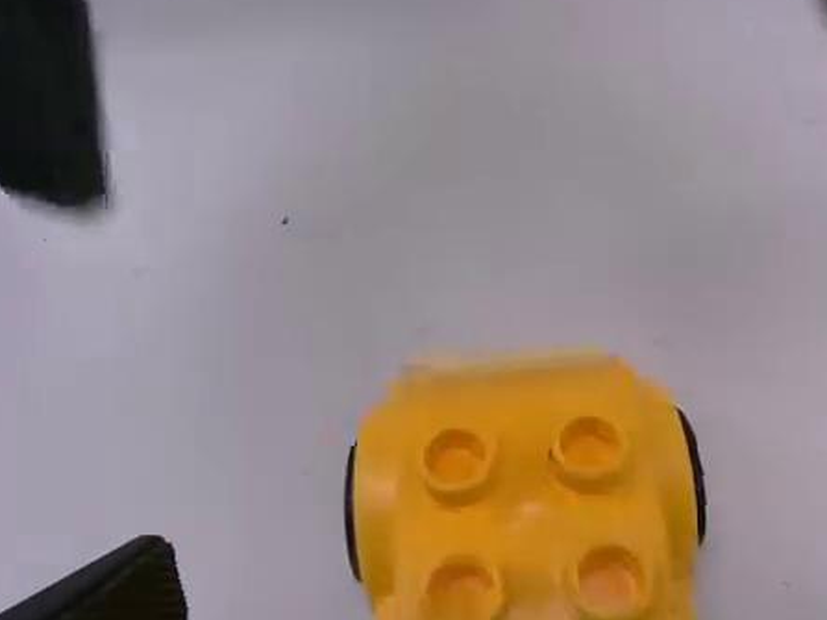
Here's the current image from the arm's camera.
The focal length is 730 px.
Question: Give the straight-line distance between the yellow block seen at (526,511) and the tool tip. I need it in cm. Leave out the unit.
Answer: 1.2

